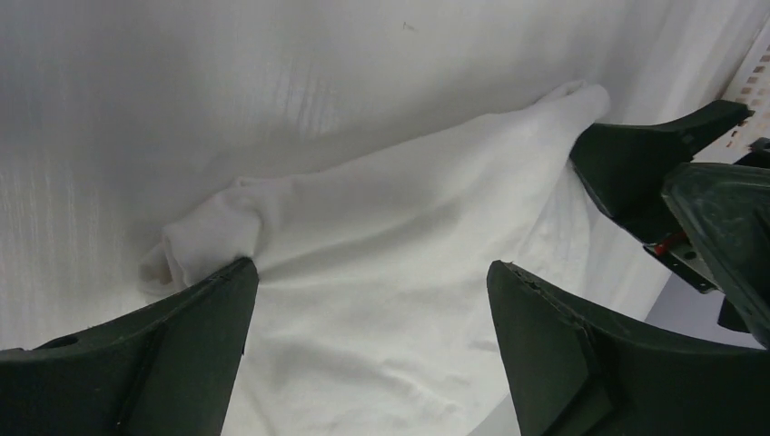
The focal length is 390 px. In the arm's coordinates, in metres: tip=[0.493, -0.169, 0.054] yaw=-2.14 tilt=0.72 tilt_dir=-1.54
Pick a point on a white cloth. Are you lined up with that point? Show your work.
White cloth: at (372, 236)
Where the gripper would land if lowered straight down: (343, 239)
Offset right in the picture ≈ 0.014 m
Offset up in the picture ≈ -0.004 m
Picture right, in the arm's axes = (cos(yaw), sin(yaw)) = (cos(-2.14), sin(-2.14)) = (-0.539, -0.842)
Picture up, in the arm's axes = (-sin(yaw), cos(yaw)) = (0.842, -0.539)
Move = offset right × picture right + offset up × picture up = 0.014 × (-0.539, -0.842) + (-0.004) × (0.842, -0.539) = (-0.011, -0.010) m
Goal = tip + move = (0.493, -0.169) + (-0.011, -0.010) = (0.482, -0.179) m
Distance to move = √((-0.011)² + (-0.010)²) = 0.015 m
Lined up (within 0.02 m)? 0.015 < 0.02, so yes
